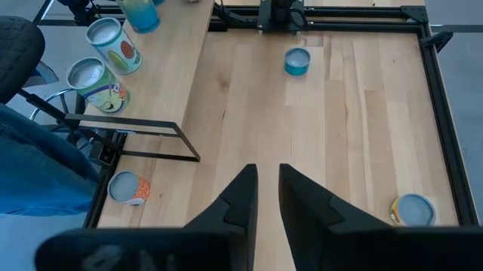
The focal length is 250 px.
[request] How long is the small can @ x=128, y=187 physically?
a) 17.1 centimeters b) 8.2 centimeters
[reply] b
[request] What's the small can @ x=128, y=187's width?
a) 3.2 centimeters b) 10.6 centimeters c) 5.8 centimeters
[reply] c
